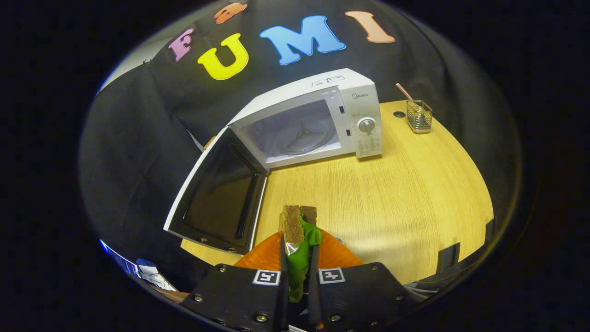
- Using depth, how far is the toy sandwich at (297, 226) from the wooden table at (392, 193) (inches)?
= 11.3
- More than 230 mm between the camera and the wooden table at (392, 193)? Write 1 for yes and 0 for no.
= 1
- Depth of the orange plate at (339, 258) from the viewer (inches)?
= 3.3
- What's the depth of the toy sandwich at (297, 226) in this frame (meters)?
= 0.118
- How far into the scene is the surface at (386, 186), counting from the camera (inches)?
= 12.6
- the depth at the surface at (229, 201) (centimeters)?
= 32.4
